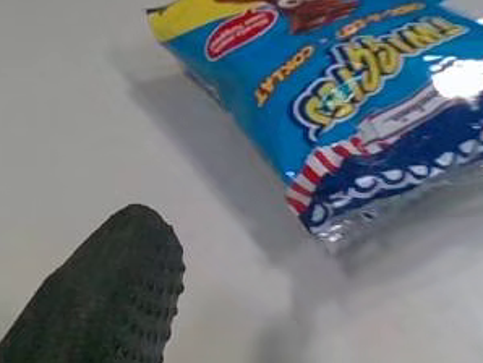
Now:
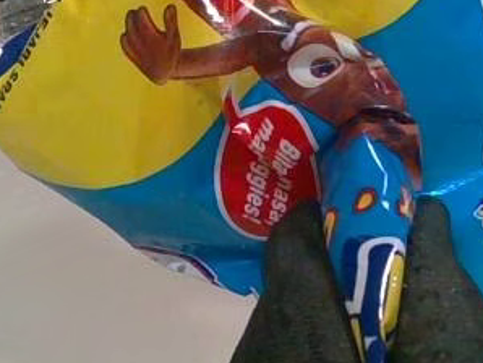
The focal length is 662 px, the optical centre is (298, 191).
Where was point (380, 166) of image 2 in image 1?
moved
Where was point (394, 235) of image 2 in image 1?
moved
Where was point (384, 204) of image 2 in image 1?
moved
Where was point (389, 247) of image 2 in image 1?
moved
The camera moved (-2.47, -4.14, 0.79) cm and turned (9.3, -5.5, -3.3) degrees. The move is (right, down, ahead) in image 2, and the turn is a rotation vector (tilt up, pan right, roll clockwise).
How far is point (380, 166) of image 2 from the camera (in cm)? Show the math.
Same point in image 1: it moved, so can't triangulate
Estimated depth ≈ 8.9 cm
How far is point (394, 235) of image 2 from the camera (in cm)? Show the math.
Same point in image 1: it moved, so can't triangulate
Estimated depth ≈ 7.8 cm
